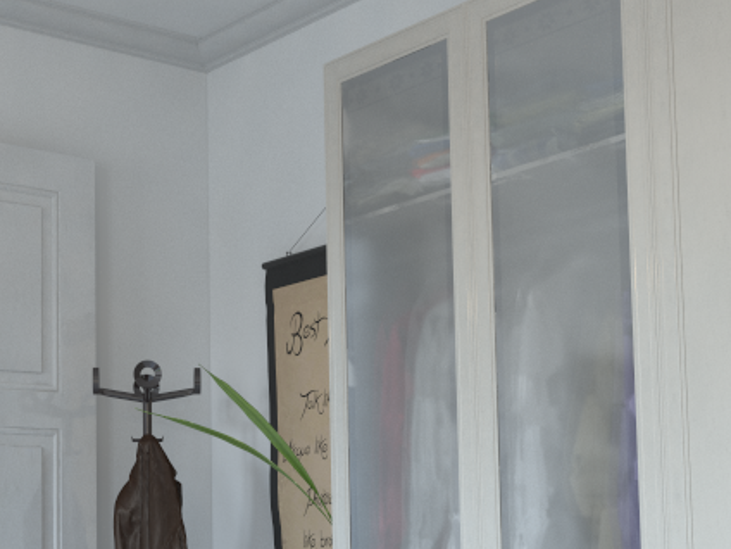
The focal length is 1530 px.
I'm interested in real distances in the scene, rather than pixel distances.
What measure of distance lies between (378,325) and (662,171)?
3.56 meters

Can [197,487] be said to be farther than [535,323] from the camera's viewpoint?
No

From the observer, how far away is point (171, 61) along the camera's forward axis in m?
5.28

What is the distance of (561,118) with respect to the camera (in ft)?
18.4

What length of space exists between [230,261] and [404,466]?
1.18m

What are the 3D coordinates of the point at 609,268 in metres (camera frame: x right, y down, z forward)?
(0.85, -0.02, 5.32)

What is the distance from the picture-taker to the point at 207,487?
5.09 metres

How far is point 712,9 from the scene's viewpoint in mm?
2692

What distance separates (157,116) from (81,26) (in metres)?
0.39

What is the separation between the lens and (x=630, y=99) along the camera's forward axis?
2.81 m

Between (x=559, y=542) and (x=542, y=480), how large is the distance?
0.23 meters

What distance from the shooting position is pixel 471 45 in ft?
10.4

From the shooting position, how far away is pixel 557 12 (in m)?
5.89

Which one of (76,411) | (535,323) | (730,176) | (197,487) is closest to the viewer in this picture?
(730,176)

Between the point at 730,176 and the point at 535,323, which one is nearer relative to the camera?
the point at 730,176

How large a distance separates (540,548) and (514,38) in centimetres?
211

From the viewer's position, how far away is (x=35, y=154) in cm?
482

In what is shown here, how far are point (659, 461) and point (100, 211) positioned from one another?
9.15 ft

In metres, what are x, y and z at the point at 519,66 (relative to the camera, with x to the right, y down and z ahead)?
(0.61, -0.81, 6.08)

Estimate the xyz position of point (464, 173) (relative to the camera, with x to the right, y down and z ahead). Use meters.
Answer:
(0.20, -0.20, 3.15)

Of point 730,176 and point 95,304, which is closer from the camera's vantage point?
point 730,176

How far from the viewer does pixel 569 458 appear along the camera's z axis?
512 cm

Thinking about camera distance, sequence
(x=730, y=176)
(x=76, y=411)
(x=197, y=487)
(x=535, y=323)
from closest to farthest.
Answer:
1. (x=730, y=176)
2. (x=76, y=411)
3. (x=197, y=487)
4. (x=535, y=323)
